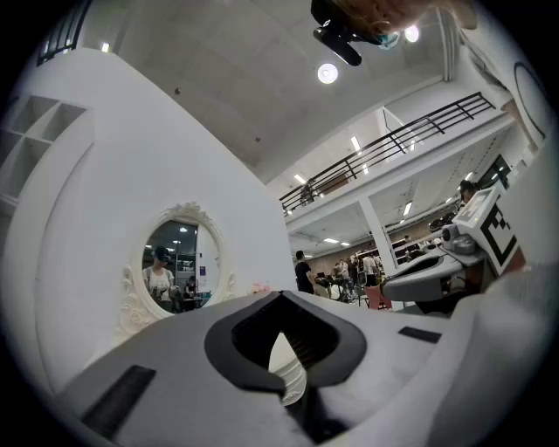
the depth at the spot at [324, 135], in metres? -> Around 4.16 meters.
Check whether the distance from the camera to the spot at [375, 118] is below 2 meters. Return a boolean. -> false
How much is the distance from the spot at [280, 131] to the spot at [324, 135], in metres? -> Around 1.60 meters, point to point.
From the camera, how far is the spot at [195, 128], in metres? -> 1.03 meters from the camera.
